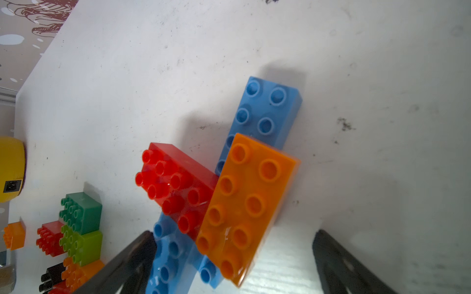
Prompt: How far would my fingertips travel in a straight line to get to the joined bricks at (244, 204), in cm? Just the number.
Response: 2.9

